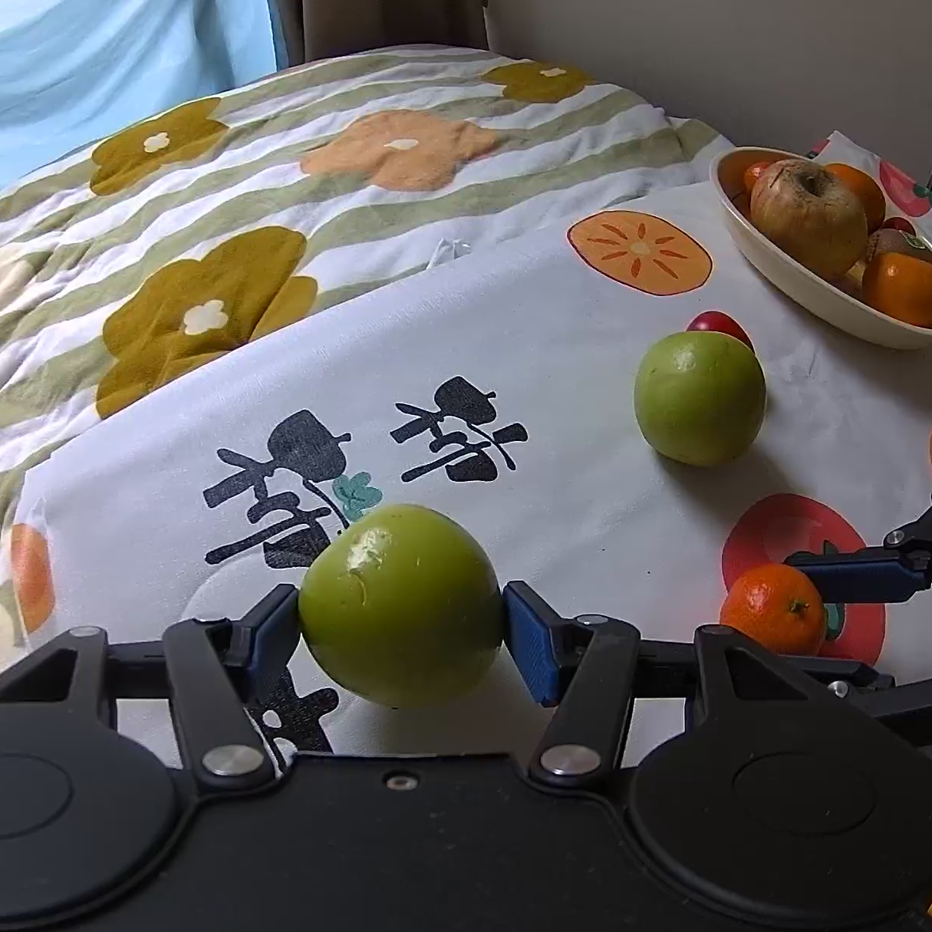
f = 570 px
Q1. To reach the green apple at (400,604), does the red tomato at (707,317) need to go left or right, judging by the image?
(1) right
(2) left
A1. (2) left

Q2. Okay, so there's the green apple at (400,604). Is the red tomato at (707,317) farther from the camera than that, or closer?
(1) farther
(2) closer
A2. (1) farther

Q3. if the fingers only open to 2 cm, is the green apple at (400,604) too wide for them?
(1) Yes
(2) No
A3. (1) Yes

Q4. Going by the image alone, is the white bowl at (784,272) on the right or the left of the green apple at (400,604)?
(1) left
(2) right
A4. (2) right

